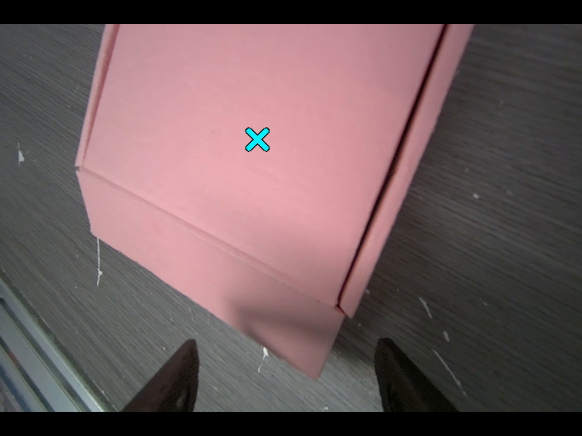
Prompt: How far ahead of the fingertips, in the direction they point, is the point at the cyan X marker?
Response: 1.3in

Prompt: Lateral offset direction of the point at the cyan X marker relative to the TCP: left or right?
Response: Left

